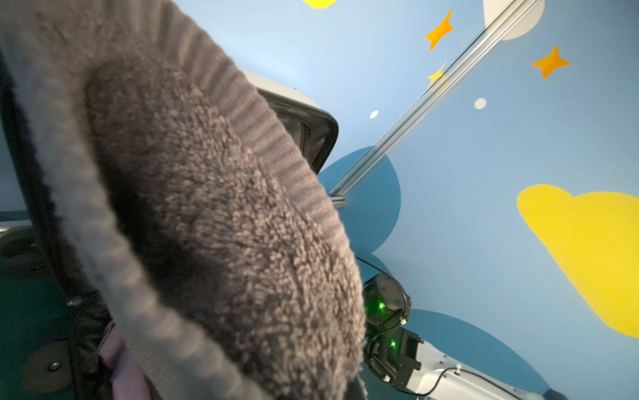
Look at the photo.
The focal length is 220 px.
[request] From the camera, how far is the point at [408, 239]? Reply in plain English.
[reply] About 30.0 inches from the camera.
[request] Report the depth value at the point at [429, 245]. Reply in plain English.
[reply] I'd say 28.3 inches.
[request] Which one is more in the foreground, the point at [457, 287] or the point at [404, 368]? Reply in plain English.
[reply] Closer: the point at [404, 368]
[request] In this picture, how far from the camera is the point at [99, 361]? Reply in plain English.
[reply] Its depth is about 11.5 inches.
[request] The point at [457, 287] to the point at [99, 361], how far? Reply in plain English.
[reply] Roughly 31.9 inches in a straight line.
